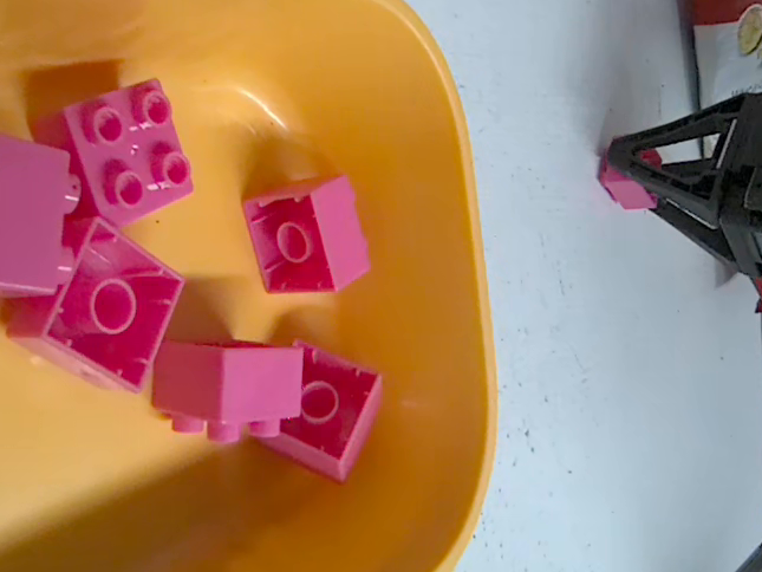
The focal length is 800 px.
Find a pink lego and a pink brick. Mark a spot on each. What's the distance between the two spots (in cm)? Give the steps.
Pink lego: pixel (306, 235), depth ≈ 25.5 cm
Pink brick: pixel (227, 388), depth ≈ 21.7 cm
Difference in the image plane ≈ 4.4 cm
Depth difference = 25.5 - 21.7 = 3.8 cm
Straight-line distance = sqrt(difference in the image plane^2 + depth difference^2) = sqrt(4.4^2 + 3.8^2) = 5.8 cm
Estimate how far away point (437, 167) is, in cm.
25.4
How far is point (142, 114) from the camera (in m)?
0.211
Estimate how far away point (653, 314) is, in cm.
52.9
